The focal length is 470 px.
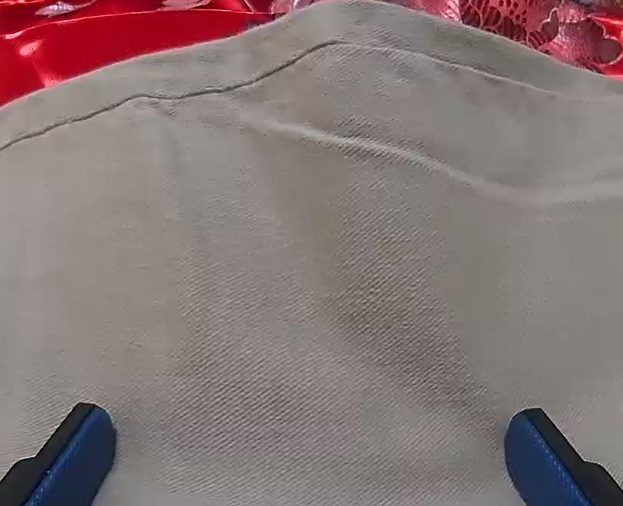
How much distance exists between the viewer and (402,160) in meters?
0.14

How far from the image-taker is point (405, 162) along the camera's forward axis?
5.32 inches

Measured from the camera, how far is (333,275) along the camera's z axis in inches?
4.59

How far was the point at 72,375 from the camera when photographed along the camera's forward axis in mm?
100

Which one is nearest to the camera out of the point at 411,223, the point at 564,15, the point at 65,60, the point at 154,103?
the point at 411,223

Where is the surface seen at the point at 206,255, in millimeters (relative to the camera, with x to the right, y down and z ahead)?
(-27, 0, 120)

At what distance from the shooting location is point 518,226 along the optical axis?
0.13 metres

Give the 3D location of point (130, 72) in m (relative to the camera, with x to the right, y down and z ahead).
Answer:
(-0.068, -0.068, 0.159)

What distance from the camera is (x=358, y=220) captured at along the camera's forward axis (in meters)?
0.12

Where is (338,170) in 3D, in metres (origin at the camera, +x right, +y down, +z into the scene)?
(0.008, -0.023, 0.132)

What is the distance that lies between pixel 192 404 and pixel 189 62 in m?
0.12

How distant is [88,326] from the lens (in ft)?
0.35

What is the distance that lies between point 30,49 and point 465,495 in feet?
0.78

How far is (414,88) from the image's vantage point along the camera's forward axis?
150mm

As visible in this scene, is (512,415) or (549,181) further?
(549,181)

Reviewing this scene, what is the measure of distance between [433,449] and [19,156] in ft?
0.53

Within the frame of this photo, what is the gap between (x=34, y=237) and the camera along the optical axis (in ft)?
0.41

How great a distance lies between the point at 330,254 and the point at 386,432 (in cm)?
4.6

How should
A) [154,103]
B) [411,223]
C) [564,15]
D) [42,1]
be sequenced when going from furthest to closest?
[42,1], [564,15], [154,103], [411,223]

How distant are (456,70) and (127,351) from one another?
140 millimetres

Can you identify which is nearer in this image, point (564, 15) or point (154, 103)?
point (154, 103)

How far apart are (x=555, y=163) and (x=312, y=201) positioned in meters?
0.09

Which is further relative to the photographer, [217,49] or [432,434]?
[217,49]
